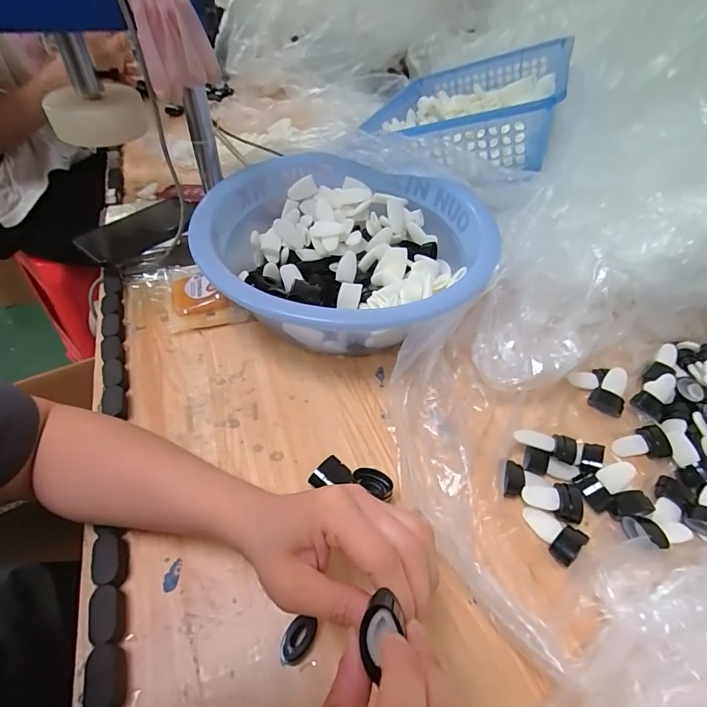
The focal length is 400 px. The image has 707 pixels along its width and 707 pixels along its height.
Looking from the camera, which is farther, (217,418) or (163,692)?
(217,418)

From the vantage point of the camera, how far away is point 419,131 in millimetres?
544

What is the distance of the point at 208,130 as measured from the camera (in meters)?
0.508

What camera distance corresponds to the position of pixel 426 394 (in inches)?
16.30

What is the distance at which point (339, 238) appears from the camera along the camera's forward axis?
551mm

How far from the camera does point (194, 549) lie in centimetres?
32.9

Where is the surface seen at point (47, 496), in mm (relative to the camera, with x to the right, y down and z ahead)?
(-226, 106, 297)

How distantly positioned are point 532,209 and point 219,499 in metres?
0.395

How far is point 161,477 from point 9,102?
2.521ft

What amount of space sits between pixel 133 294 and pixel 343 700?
1.688ft

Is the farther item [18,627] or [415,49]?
[415,49]

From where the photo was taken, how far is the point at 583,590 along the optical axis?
0.988 feet

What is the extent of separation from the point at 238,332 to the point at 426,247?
0.273m

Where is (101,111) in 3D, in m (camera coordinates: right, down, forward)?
(-0.271, -0.260, 0.432)

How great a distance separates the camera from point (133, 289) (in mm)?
532

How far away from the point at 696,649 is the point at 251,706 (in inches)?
11.47

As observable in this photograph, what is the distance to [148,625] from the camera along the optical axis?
0.294m

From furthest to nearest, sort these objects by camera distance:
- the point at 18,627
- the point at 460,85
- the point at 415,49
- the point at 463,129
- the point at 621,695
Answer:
the point at 415,49, the point at 460,85, the point at 463,129, the point at 18,627, the point at 621,695

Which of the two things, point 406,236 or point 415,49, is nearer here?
point 406,236

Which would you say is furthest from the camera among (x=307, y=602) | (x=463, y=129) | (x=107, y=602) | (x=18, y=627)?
(x=463, y=129)

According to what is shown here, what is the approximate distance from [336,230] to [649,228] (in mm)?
391

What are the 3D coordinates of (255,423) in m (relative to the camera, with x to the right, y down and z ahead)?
(-0.099, 0.071, 0.406)

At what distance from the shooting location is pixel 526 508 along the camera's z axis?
0.359 meters
